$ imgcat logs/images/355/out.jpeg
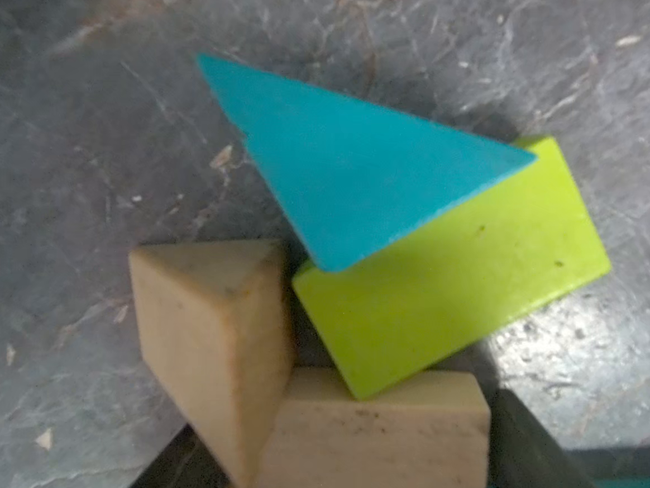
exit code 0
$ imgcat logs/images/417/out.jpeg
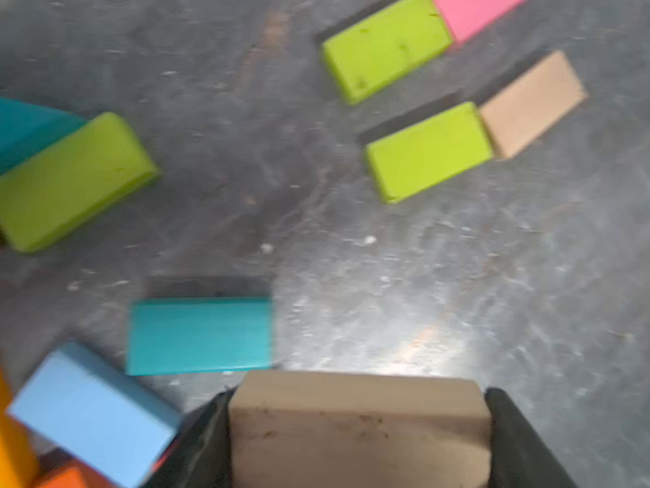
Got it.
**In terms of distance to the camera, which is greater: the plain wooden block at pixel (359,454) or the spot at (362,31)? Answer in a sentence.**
Of the plain wooden block at pixel (359,454) and the spot at (362,31), the one with the larger depth is the spot at (362,31).

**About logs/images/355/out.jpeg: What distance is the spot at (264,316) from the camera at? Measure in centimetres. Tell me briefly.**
From the lens, the spot at (264,316) is about 7.9cm away.

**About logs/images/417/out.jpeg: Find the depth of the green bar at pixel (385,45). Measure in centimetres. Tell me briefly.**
The green bar at pixel (385,45) sits 17.6cm from the camera.

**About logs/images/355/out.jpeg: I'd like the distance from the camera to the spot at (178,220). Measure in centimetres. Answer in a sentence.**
Seen from the camera, the spot at (178,220) lies at a depth of 9.6cm.

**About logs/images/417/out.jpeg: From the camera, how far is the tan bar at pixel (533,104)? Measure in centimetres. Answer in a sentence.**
The distance from the camera to the tan bar at pixel (533,104) comes out to 18.5cm.

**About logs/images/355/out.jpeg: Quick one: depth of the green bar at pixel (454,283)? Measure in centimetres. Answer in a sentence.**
The range from the camera to the green bar at pixel (454,283) is 7.5cm.

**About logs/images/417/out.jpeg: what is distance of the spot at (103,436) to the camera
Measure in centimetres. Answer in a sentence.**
As far as I can tell, the spot at (103,436) is 17.4cm from the camera.

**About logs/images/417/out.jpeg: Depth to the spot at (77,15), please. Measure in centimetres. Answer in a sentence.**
The range from the camera to the spot at (77,15) is 17.8cm.

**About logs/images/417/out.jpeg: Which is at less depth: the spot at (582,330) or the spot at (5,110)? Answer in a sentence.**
The nearer to the camera, of the spot at (582,330) and the spot at (5,110), is the spot at (5,110).

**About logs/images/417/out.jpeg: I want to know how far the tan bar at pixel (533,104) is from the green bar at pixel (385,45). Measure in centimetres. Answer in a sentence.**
Between the tan bar at pixel (533,104) and the green bar at pixel (385,45), the distance is 8.5cm.

